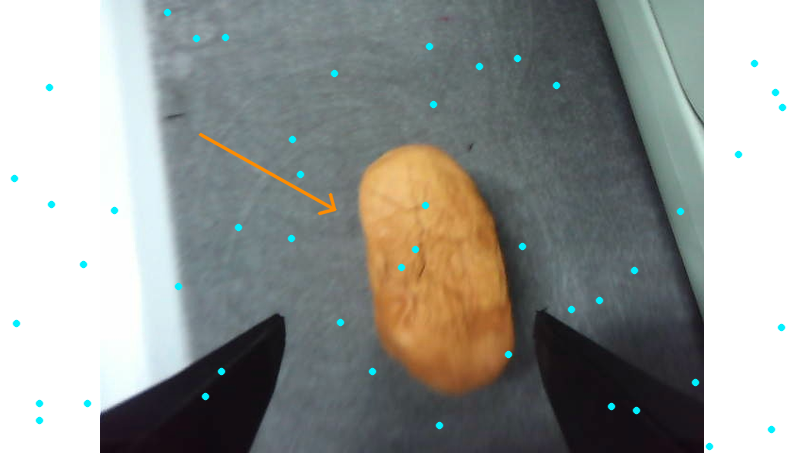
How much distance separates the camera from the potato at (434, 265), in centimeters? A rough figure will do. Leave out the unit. 15
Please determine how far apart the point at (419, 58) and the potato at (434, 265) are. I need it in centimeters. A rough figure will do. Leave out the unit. 11
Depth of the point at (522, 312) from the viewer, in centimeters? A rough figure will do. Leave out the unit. 18
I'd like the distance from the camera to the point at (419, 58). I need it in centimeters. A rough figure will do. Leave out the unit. 21
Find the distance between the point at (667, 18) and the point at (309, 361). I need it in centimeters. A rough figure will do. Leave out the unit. 19
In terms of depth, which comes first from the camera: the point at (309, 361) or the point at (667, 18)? point at (667, 18)
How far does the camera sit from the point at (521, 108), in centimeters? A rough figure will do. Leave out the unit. 20
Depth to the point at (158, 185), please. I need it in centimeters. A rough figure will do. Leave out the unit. 20
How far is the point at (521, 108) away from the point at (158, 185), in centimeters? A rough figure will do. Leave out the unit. 17
